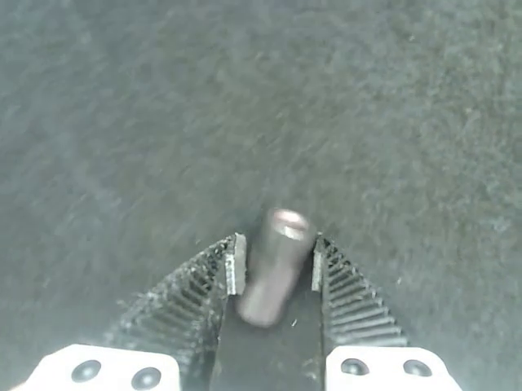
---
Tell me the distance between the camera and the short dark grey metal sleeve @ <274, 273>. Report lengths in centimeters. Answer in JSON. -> {"estimate_cm": 12.7}
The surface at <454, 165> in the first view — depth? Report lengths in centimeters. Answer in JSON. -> {"estimate_cm": 11.9}
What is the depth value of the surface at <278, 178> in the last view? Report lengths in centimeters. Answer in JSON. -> {"estimate_cm": 13.5}
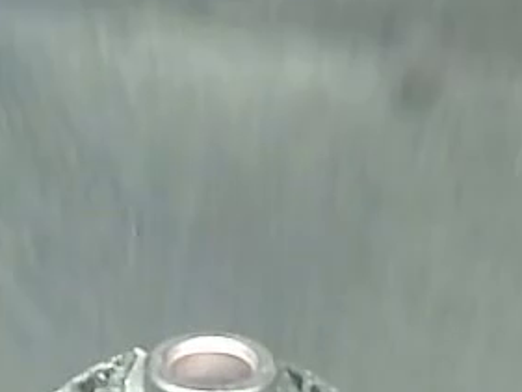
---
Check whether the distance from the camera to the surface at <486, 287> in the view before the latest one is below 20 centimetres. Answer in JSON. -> {"estimate": true}
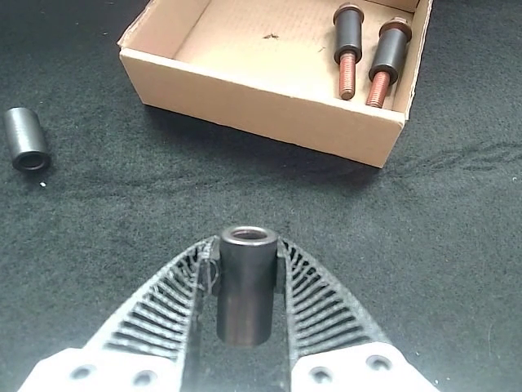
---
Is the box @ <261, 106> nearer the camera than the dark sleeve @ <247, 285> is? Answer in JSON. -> {"estimate": false}
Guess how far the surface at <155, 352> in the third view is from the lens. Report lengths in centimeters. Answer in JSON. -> {"estimate_cm": 8.2}
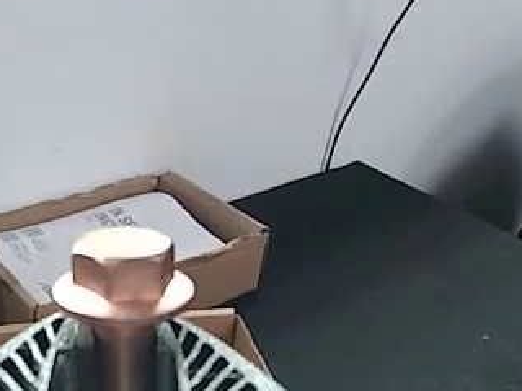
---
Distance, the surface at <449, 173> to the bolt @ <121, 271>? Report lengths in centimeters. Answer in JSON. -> {"estimate_cm": 92.2}
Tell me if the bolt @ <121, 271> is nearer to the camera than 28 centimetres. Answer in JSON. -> {"estimate": true}
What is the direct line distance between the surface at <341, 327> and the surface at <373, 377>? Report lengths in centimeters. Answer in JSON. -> {"estimate_cm": 5.5}
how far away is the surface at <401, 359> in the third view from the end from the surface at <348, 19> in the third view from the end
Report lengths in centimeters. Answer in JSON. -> {"estimate_cm": 8.9}
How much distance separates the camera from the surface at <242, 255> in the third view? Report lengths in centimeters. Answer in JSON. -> {"estimate_cm": 11.6}
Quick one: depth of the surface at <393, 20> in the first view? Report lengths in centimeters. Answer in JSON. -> {"estimate_cm": 11.3}
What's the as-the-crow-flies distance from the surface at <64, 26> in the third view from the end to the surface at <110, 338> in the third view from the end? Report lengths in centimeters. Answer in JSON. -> {"estimate_cm": 9.0}
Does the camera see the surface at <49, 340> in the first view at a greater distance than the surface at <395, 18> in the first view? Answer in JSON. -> {"estimate": true}
